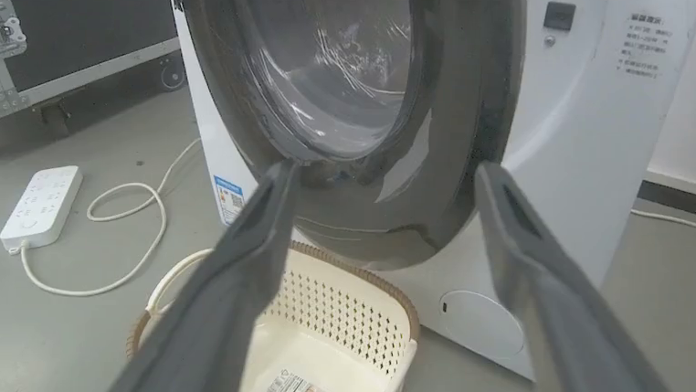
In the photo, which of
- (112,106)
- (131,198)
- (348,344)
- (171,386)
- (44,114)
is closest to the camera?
(171,386)

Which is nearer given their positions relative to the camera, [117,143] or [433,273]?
[433,273]

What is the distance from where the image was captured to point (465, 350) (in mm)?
648

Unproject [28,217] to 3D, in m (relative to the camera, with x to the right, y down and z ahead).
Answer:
(-0.618, 0.041, 0.894)

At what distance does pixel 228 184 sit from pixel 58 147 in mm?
696

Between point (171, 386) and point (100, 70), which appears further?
point (100, 70)

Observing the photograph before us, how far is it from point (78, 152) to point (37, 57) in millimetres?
243

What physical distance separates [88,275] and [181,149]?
41.9 cm

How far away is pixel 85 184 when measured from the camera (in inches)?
40.50

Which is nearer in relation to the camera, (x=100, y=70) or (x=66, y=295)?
(x=66, y=295)

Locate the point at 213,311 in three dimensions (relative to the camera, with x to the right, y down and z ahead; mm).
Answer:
(-21, 18, 73)

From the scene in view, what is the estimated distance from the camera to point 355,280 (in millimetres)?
582

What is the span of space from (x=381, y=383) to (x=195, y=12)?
1.731 ft

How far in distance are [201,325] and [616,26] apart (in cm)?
36.0

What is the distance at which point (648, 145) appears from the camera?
0.344 meters

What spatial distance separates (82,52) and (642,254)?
1316 millimetres

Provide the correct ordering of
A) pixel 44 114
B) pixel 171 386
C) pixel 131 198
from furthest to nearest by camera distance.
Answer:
1. pixel 44 114
2. pixel 131 198
3. pixel 171 386

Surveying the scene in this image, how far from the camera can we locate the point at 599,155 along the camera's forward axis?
14.60 inches

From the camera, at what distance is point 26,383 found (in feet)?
2.129

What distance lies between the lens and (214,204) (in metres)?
0.944

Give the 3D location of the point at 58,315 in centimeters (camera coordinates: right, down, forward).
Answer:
(-45.6, 18.7, 73.8)

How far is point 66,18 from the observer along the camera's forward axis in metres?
1.042

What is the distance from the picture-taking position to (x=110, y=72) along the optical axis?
3.871ft
